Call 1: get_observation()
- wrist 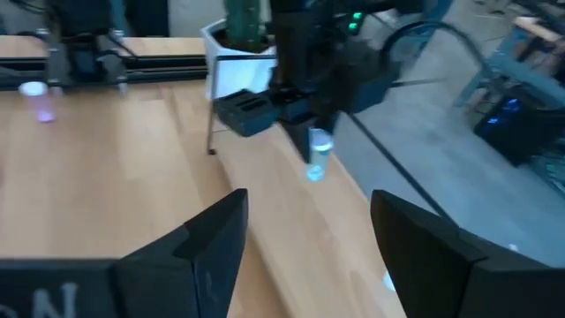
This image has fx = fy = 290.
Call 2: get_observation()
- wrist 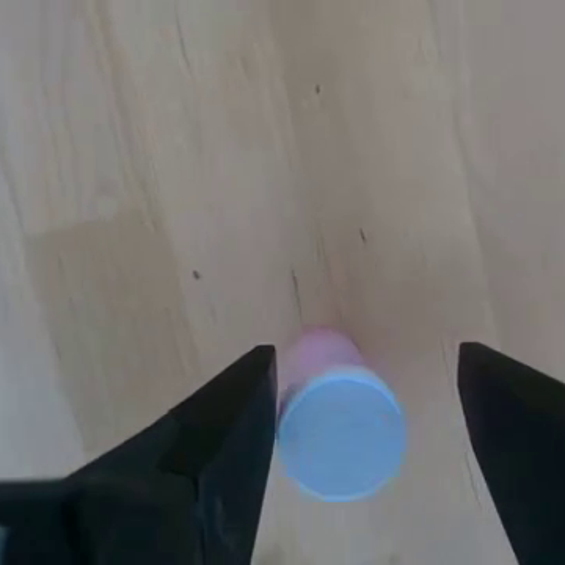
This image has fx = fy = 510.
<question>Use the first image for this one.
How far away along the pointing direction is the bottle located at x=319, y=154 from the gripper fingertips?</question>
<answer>202 mm</answer>
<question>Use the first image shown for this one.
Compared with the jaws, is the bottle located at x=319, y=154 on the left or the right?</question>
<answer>right</answer>
